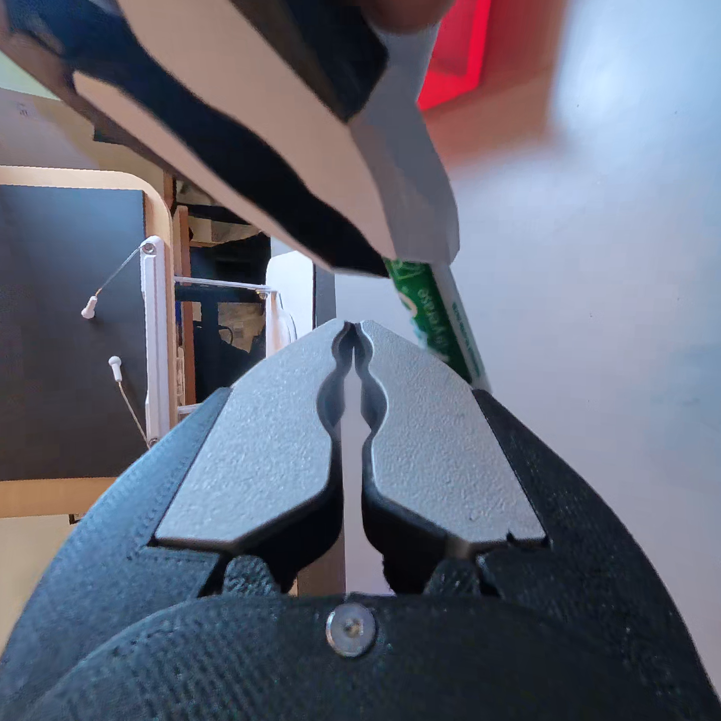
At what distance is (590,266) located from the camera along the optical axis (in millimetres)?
183

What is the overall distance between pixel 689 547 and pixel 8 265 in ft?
1.76

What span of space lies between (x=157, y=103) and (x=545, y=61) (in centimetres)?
19.6

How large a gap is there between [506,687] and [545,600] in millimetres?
15

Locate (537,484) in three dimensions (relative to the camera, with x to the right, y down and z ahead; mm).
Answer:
(32, 22, 74)

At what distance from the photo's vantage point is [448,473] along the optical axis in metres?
0.08

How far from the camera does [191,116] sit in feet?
0.30

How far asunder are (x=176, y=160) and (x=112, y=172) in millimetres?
364

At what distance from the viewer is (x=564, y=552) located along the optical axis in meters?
0.06

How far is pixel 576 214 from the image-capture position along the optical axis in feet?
0.61

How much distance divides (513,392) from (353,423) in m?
0.19

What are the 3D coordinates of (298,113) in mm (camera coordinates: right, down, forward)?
(-11, -42, 68)

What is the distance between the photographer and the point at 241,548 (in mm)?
63

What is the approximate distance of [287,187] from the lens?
4.19 inches

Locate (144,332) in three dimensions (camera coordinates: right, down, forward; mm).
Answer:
(-215, -28, 398)

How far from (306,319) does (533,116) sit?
0.997 feet

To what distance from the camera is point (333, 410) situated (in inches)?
4.01

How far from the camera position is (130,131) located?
0.10 metres
